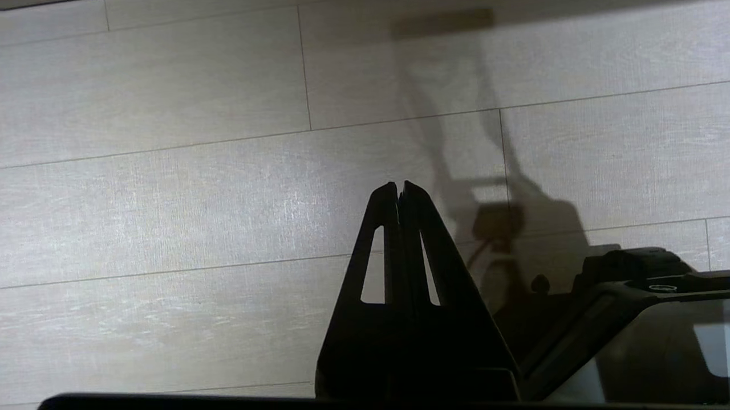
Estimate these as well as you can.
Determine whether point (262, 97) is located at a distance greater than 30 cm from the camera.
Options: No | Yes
Yes

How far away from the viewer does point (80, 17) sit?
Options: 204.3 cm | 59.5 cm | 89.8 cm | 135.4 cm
59.5 cm

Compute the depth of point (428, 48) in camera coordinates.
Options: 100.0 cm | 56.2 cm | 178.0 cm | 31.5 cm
56.2 cm

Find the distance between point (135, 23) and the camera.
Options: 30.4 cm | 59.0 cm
59.0 cm

